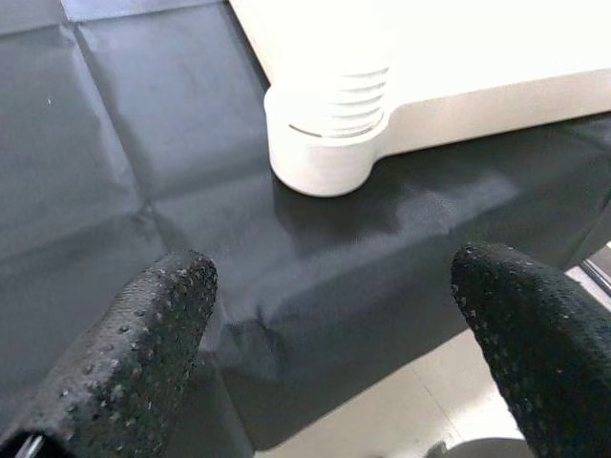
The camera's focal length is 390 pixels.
Operator: Relative to the camera, is pixel (39, 249) farther off than pixel (146, 156)? True or false?
Robot: False.
Operator: Find the distance between pixel (411, 226) and the camera. I need it in millimetres. A rough figure will do. Don't use digits.
Robot: One hundred ninety-one millimetres.
Operator: What is the distance between the camera and pixel (301, 100) (millimetres)? A rough figure will do. Don't use digits.
Robot: One hundred fifty-nine millimetres.
Operator: From this vantage point, how far off is pixel (386, 440) (millimetres)? A rough figure will do. Don't use digits.
Robot: Seven hundred forty-two millimetres.
Operator: how far between pixel (146, 156) and pixel (328, 278)
I need it in millimetres. A rough figure will do. Don't use digits.
Robot: One hundred fourteen millimetres.
Operator: How far is pixel (155, 423) from me, looking through this camera (millimetres)? A rough figure will do. Don't use digits.
Robot: Sixty-five millimetres.
Operator: What depth would a depth sensor at the camera report for pixel (328, 278) (millimetres)? A rough figure will do. Don't use digits.
Robot: One hundred seventy-one millimetres.
Operator: I need the actual distance from pixel (155, 423) to pixel (386, 440), not the on-screen one. I need it in millimetres. A rough figure will do. Don't use digits.
Robot: Seven hundred ninety-four millimetres.
